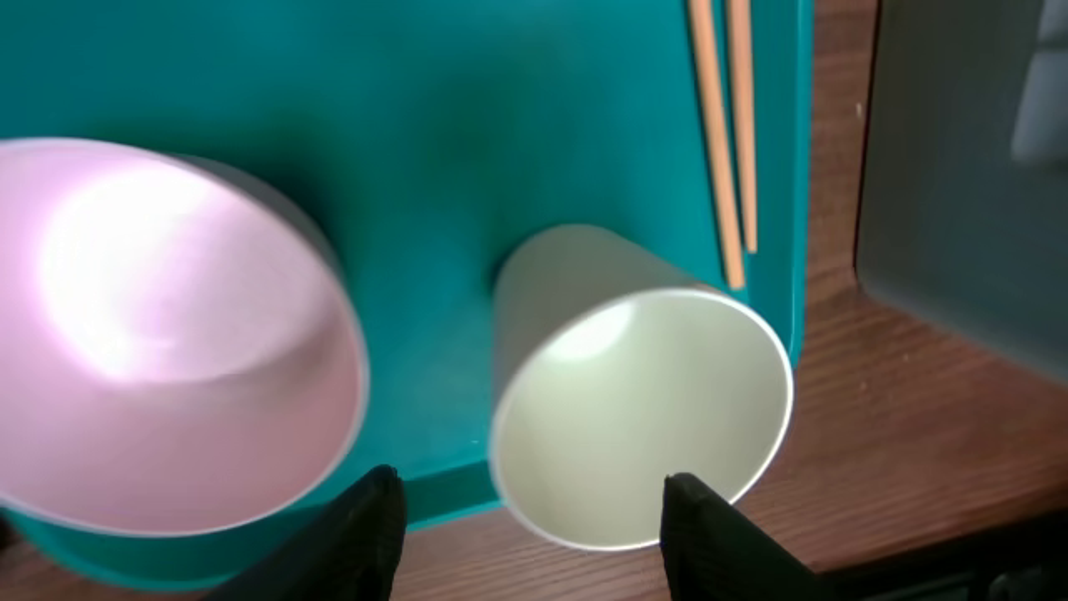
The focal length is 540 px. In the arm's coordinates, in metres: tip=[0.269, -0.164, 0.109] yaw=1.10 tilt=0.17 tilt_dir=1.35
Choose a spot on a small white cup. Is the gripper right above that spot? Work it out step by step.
Small white cup: at (643, 374)
Going straight down, the gripper lands at: (510, 401)
Offset right in the image ≈ 0.052 m
Offset up in the image ≈ -0.029 m, after correcting for the viewing angle (in raw pixels, the point is above the landing spot)
Image right, in the arm's axes = (cos(yaw), sin(yaw)) = (cos(1.10), sin(1.10)) = (0.454, 0.891)
Image up, in the arm's axes = (-sin(yaw), cos(yaw)) = (-0.891, 0.454)
Move = offset right · image right + offset up · image up = 0.052 · (0.454, 0.891) + (-0.029) · (-0.891, 0.454) = (0.049, 0.033) m
Goal = tip + move = (0.269, -0.164) + (0.049, 0.033) = (0.318, -0.131) m
Length of the move = √(0.049² + 0.033²) = 0.059 m
Lined up (within 0.02 m)? 0.059 ≥ 0.02, so no
